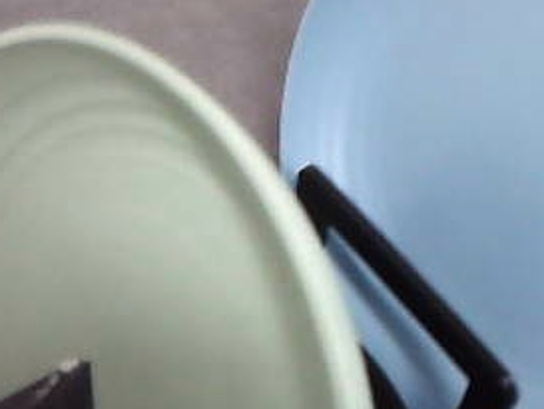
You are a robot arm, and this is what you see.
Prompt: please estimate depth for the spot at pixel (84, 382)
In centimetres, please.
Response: Roughly 11.4 cm from the viewpoint.

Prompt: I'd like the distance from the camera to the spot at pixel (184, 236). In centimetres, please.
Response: The depth is 20.2 cm.

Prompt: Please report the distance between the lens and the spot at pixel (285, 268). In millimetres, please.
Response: About 176 mm from the camera.

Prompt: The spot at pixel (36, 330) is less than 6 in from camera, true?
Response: No

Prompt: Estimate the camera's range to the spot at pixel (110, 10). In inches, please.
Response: Roughly 19.5 in.

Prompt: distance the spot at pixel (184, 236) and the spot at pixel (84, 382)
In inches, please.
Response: Roughly 3.5 in.

